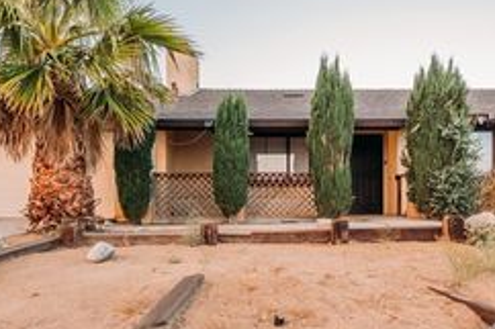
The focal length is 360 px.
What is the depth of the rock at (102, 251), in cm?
412.5
